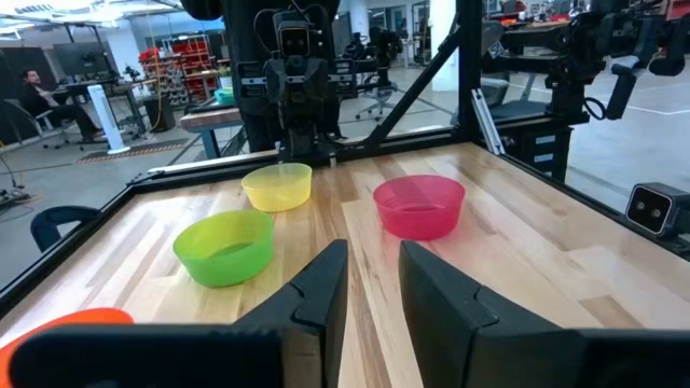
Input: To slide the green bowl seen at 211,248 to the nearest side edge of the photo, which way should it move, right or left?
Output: left
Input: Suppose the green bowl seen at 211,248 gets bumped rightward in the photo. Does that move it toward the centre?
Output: yes
